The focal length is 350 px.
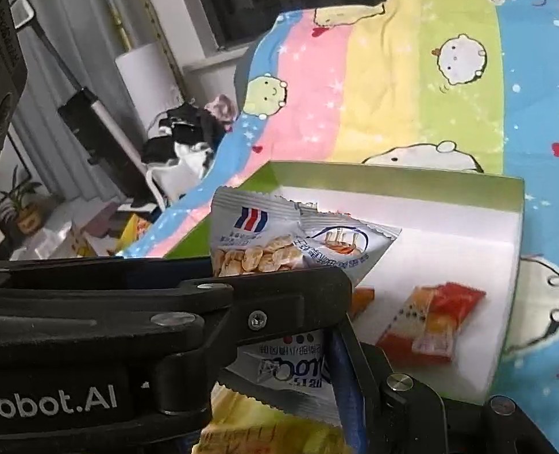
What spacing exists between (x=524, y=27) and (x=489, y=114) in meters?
0.153

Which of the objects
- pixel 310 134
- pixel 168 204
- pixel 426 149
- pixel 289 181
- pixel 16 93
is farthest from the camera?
pixel 168 204

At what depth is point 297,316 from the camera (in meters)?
0.088

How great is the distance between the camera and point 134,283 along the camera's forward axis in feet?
0.403

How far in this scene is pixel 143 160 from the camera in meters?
0.665

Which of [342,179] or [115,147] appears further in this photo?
[115,147]

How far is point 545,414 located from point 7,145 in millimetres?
2631

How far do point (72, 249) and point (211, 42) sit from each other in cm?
91.8

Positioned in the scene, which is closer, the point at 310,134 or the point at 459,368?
the point at 459,368

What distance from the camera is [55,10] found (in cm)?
113.4

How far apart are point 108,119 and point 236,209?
1314 millimetres

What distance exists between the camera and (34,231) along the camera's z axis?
1.854 metres

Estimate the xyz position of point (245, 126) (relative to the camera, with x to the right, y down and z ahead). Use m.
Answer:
(-0.057, -0.170, 0.578)

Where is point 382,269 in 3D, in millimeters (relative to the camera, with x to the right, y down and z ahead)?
(94, 39, 313)

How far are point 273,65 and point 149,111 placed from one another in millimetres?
657

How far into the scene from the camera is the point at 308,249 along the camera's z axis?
113mm

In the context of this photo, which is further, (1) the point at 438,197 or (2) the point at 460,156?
(2) the point at 460,156

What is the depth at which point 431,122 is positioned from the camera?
0.455 m

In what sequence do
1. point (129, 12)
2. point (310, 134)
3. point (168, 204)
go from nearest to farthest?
point (310, 134), point (168, 204), point (129, 12)

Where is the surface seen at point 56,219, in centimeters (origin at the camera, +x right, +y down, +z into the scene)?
(-140.3, -4.3, 191.2)

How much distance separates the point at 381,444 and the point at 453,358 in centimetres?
18.1

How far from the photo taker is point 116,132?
49.09 inches

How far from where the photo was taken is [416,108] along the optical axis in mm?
461
